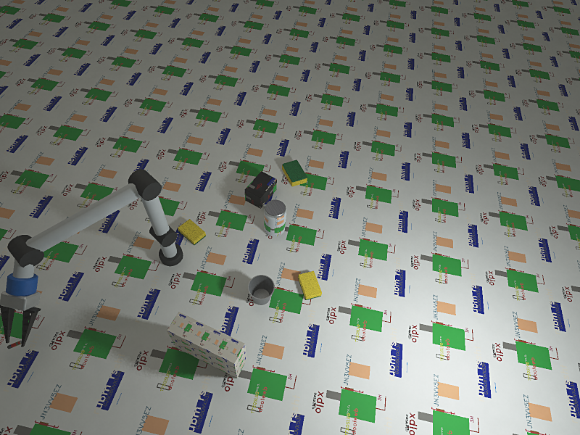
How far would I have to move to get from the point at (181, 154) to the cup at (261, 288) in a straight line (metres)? 0.74 m
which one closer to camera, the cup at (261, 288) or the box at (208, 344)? the box
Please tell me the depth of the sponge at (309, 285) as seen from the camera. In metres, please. 1.40 m
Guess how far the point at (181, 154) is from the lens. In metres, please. 1.76 m
